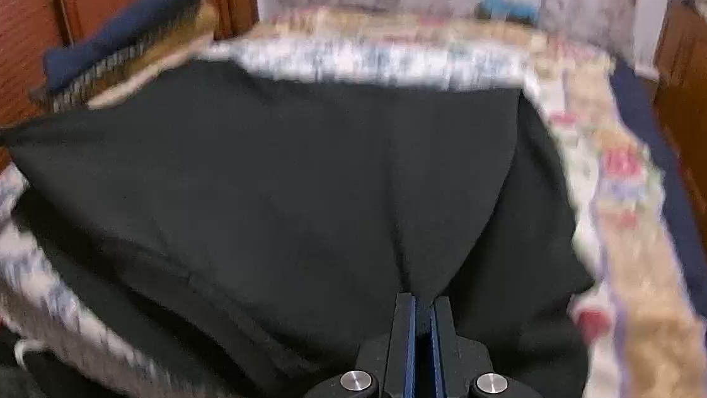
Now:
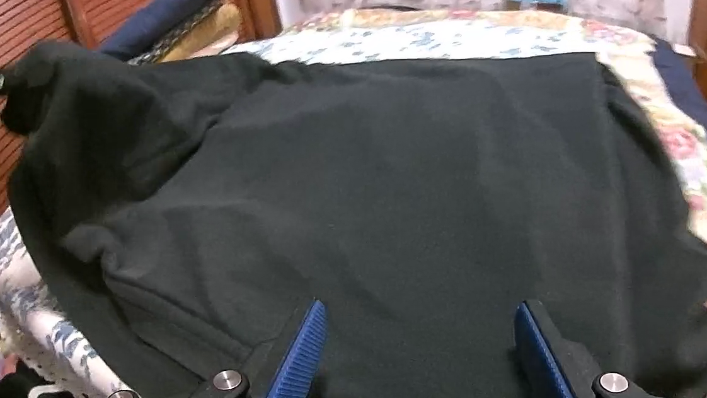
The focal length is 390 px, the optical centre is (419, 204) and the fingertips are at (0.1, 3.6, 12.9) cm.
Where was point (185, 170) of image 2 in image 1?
[160, 151]
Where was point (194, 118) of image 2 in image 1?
[172, 122]
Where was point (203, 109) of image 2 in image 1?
[178, 110]
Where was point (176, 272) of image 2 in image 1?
[149, 229]
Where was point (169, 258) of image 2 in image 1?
[145, 219]
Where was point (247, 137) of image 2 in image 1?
[216, 130]
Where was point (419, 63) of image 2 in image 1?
[366, 87]
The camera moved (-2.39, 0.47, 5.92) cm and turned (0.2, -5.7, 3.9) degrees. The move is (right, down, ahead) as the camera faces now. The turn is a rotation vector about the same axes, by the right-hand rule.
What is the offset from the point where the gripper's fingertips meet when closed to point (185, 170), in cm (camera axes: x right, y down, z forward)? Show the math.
Match in image 1: (160, 151)
Lens distortion: too large to triangulate
Estimated depth ≈ 24.5 cm
Right of the camera ≈ -16.9 cm
Down from the camera ≈ -2.5 cm
From the fingertips = (right, down, depth) - fingertips = (-16.9, -2.5, 24.5) - (0.1, 3.6, 12.9) = (-17.0, -6.1, 11.6) cm
Between the fingers? no
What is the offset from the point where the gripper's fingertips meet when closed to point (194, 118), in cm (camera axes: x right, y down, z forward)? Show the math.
Match in image 1: (172, 122)
Lens distortion: too large to triangulate
Estimated depth ≈ 26.6 cm
Right of the camera ≈ -17.8 cm
Down from the camera ≈ -6.8 cm
From the fingertips = (right, down, depth) - fingertips = (-17.8, -6.8, 26.6) - (0.1, 3.6, 12.9) = (-17.9, -10.4, 13.7) cm
Between the fingers? no
